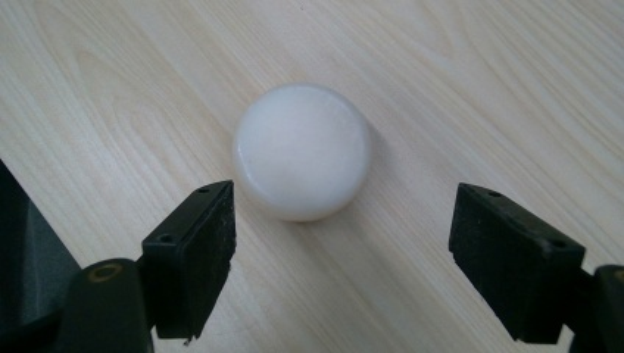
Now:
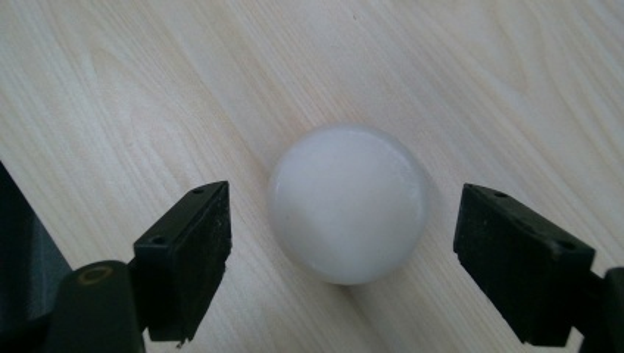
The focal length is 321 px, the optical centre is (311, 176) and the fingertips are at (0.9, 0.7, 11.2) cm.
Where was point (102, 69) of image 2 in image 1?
[86, 68]
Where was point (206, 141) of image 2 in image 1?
[181, 120]
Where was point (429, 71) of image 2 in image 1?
[368, 46]
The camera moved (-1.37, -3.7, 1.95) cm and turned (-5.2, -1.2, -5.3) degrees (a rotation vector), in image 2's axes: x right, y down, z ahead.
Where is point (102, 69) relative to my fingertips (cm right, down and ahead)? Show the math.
In image 1: (86, 68)
Lens distortion: small
Without the rotation = (86, 68) rotated by (5.2, 1.2, 5.3) degrees = (100, 15)
Shift in y = 15 − 69 = -54 px
Pixels from centre = 15 − 176 = -161 px
Depth = (focal length × move down − pixels from centre × move ahead) ÷ shift = (321 × (-3.7) − (-161) × 1.95) ÷ (-54) = (-1187.7 − (-313.95)) ÷ (-54) = -873.75 ÷ (-54) = 16.2 cm
Right of the camera ≈ -10.7 cm
Down from the camera ≈ -5.4 cm
Offset = (right, down, depth) − fingertips = (-10.7, -5.4, 16.2) − (0.9, 0.7, 11.2) = (-11.6, -6.1, 5.0) cm
If I closed now, would that point be between the fingertips? no
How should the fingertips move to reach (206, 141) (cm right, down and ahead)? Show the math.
In image 1: (181, 120)
Lens distortion: small
Without the rotation = (181, 120) rotated by (5.2, 1.2, 5.3) degrees = (193, 78)
Shift in y = 78 − 141 = -63 px
Pixels from centre = 78 − 176 = -98 px
Depth = (focal length × move down − pixels from centre × move ahead) ÷ shift = (321 × (-3.7) − (-98) × 1.95) ÷ (-63) = (-1187.7 − (-191.1)) ÷ (-63) = -996.6 ÷ (-63) = 15.8 cm
Right of the camera = (x − centre x) × depth ÷ focal length = (206 − 311) × 15.8 ÷ 321 = -5.2 cm
Down from the camera = (y − centre y) × depth ÷ focal length = (141 − 176) × 15.8 ÷ 321 = -1.7 cm
Offset = (right, down, depth) − fingertips = (-5.2, -1.7, 15.8) − (0.9, 0.7, 11.2) = (-6.1, -2.4, 4.6) cm
If I closed now, would that point be between the fingertips? no
